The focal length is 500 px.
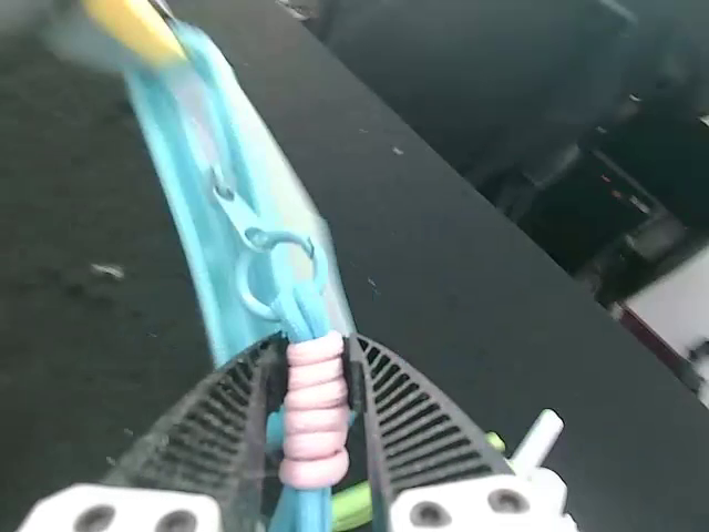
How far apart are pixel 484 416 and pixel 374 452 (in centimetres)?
26.2

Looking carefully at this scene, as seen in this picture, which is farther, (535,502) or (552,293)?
(552,293)

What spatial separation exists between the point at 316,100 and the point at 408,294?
0.706 feet

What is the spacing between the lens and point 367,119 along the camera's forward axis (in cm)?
48.1

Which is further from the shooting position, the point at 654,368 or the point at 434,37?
the point at 434,37

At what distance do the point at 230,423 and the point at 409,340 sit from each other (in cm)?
25.7

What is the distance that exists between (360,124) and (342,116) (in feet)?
0.059

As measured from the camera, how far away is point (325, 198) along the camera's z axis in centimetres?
39.4

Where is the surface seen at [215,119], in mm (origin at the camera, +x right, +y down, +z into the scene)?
(-41, -41, 140)

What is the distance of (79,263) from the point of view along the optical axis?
28.5 cm

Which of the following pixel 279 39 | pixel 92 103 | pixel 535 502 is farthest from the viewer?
pixel 279 39

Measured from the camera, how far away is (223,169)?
0.140 meters

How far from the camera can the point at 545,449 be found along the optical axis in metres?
0.331

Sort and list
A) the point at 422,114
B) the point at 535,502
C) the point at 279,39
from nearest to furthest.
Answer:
the point at 535,502 < the point at 279,39 < the point at 422,114

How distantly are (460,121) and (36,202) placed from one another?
1.785 ft

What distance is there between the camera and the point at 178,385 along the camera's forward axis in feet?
0.876

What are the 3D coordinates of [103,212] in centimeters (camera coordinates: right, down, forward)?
(-16.1, -3.4, 31.1)

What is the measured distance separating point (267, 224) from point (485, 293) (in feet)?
0.969

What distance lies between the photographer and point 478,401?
336 mm

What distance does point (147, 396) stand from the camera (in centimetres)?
25.8

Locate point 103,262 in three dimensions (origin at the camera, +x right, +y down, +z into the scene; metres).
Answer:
(-0.151, -0.002, 0.291)

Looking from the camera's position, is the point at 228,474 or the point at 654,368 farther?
the point at 654,368

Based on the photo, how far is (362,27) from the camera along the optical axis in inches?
25.84
